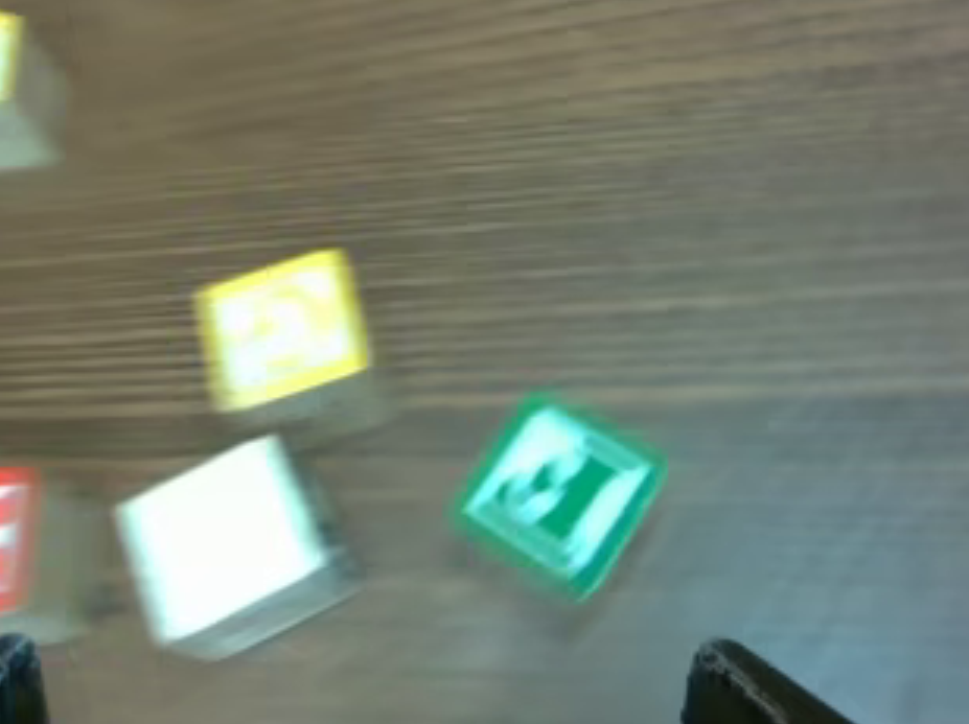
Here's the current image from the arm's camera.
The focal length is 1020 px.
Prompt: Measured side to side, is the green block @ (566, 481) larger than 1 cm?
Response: yes

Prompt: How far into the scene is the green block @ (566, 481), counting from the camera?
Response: 18.5 cm

